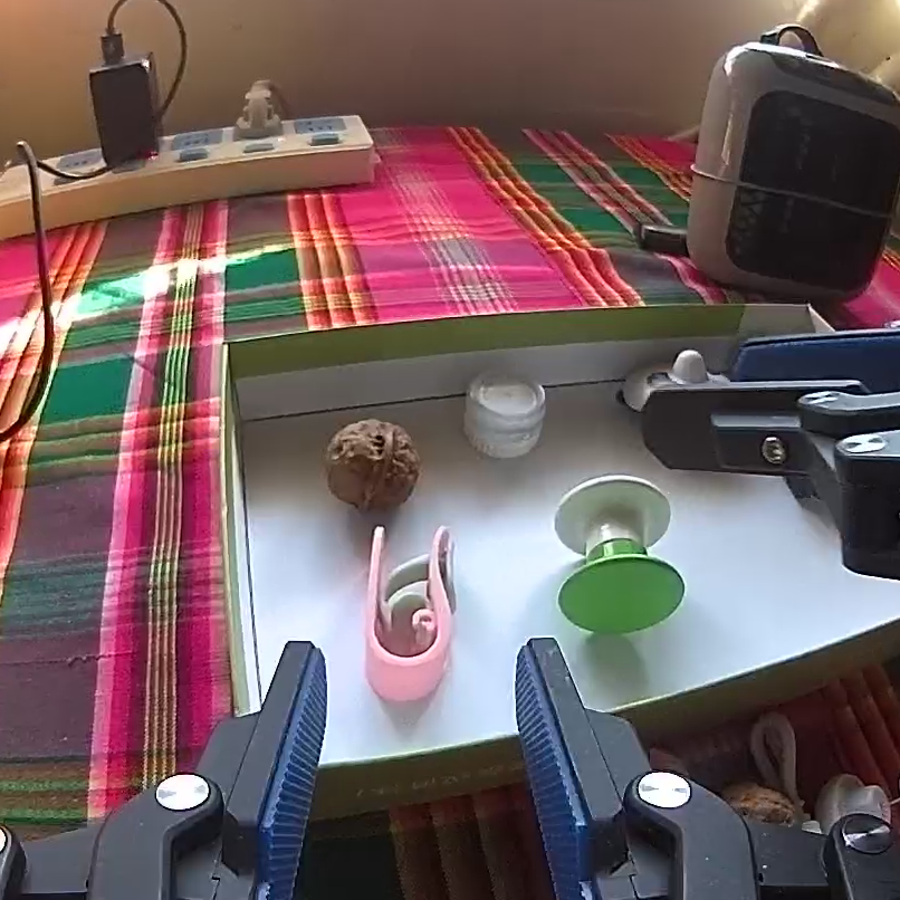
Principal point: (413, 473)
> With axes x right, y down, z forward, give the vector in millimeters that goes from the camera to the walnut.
-13, -7, 196
